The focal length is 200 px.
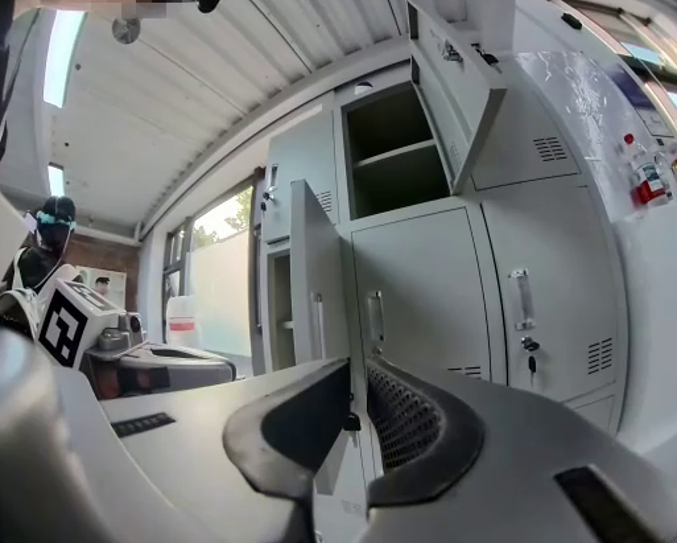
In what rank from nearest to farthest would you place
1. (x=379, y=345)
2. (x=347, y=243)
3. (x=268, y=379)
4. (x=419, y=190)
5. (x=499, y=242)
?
(x=268, y=379) → (x=499, y=242) → (x=379, y=345) → (x=347, y=243) → (x=419, y=190)

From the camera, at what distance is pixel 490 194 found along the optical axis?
0.317 m

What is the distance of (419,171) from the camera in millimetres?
544

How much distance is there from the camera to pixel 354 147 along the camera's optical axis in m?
0.557

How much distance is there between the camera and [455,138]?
0.913 feet

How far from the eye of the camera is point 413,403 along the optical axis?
2.76 inches

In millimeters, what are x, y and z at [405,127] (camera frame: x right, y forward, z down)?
(237, 598, -528)

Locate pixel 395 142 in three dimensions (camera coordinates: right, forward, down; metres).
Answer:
(0.214, 0.669, -0.508)

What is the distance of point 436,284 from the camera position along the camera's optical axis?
363 millimetres

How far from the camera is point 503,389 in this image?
0.057m

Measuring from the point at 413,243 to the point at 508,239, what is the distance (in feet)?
0.626

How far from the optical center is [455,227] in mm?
351

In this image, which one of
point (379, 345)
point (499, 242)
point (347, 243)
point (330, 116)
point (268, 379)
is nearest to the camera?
point (268, 379)

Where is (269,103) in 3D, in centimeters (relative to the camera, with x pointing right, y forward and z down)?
(-61.2, 131.8, -137.1)

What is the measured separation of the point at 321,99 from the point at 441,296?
1.611m

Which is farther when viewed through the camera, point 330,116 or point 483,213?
point 330,116

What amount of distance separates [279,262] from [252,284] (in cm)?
114.9

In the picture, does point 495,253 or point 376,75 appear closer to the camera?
point 495,253

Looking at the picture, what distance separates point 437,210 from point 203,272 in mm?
2670

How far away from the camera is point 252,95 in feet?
4.182

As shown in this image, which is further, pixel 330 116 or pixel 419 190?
pixel 419 190

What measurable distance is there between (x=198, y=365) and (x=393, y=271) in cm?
36.0

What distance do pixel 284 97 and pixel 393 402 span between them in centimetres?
189.9
